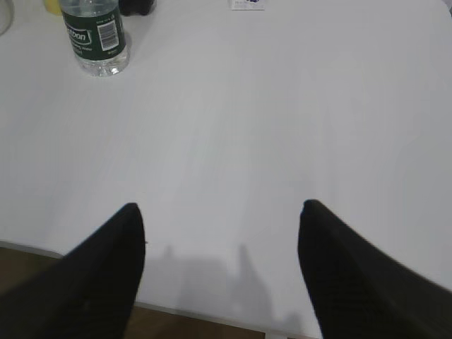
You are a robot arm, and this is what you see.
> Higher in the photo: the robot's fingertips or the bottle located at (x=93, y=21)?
the bottle located at (x=93, y=21)
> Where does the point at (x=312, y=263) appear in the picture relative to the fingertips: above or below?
below
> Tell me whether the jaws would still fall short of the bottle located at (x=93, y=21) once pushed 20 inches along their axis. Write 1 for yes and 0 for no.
0
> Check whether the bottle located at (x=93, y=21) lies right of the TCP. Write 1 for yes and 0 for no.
0
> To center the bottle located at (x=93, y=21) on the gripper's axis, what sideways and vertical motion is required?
left: 4.8 inches, then up: 2.1 inches
